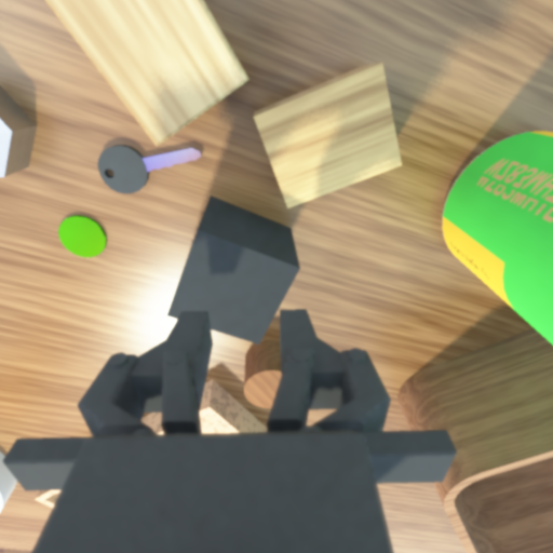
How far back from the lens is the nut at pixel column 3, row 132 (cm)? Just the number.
12.6
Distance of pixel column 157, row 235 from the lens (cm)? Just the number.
16.7
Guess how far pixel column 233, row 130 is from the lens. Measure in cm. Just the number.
14.5
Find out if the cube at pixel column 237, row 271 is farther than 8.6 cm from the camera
yes
